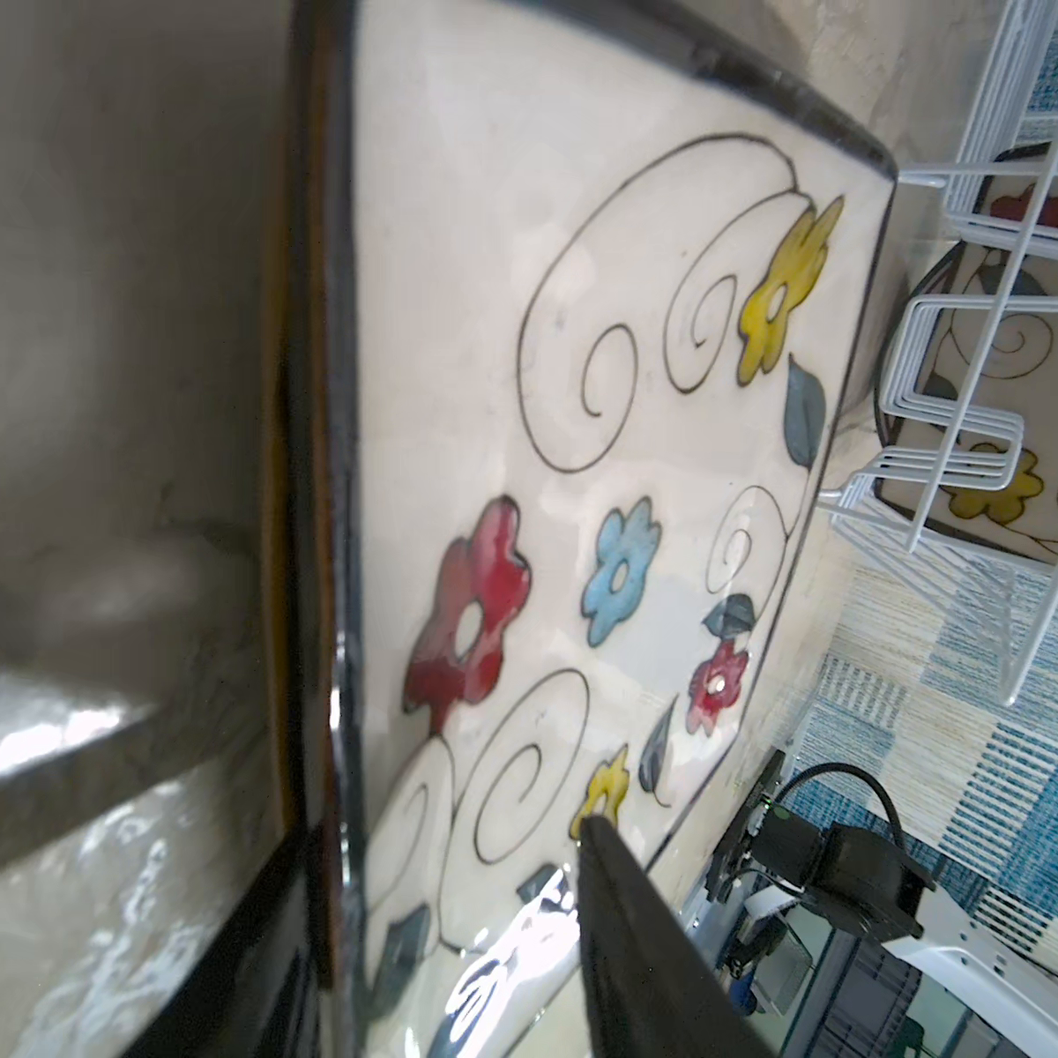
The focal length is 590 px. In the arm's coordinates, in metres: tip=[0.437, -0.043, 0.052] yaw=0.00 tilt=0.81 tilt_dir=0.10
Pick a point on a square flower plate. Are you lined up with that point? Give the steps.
Square flower plate: at (583, 218)
Spot straight below the gripper: (427, 820)
Gap right in the image ≈ 0.025 m
Gap up in the image ≈ 0.087 m
Image right, in the arm's axes = (cos(yaw), sin(yaw)) = (cos(0.00), sin(0.00)) = (1.000, 0.000)
Image up, in the arm's axes = (-sin(yaw), cos(yaw)) = (0.000, 1.000)
Move = gap right × image right + gap up × image up = 0.025 × (1.000, 0.000) + 0.087 × (0.000, 1.000) = (0.025, 0.087) m
Goal = tip + move = (0.437, -0.043) + (0.025, 0.087) = (0.462, 0.044) m
Length of the move = √(0.025² + 0.087²) = 0.091 m
Lined up (within 0.02 m)? 0.091 ≥ 0.02, so no
